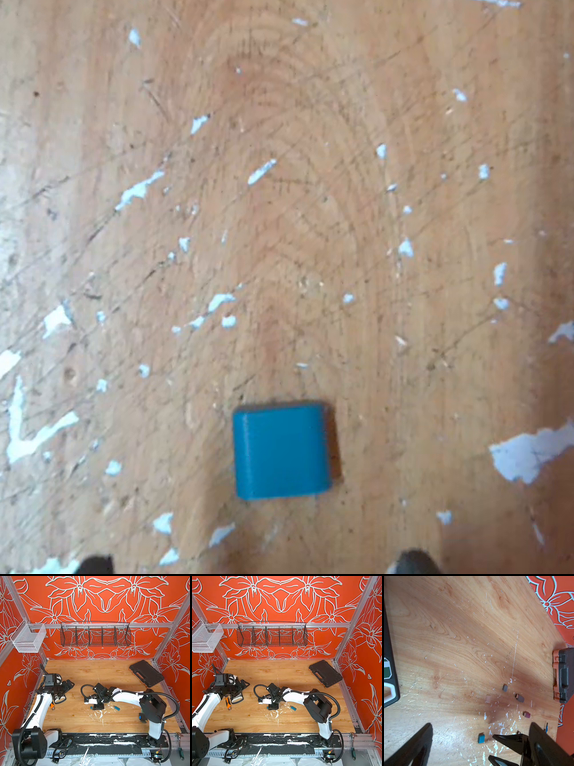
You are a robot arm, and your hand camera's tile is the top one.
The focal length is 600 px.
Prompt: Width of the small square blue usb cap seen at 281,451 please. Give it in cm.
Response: 2.1 cm

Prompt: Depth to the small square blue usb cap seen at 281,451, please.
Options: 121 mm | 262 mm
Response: 121 mm

